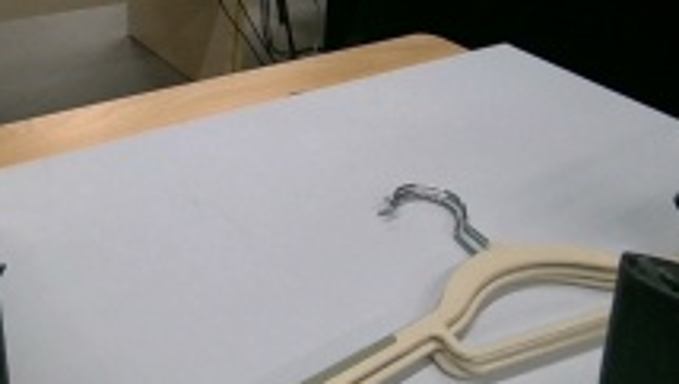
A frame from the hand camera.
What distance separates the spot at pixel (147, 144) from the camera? 490mm
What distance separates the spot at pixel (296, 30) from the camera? 2204mm
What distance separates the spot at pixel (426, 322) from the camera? 371mm
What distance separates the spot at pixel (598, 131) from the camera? 613mm
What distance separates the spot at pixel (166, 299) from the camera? 358mm
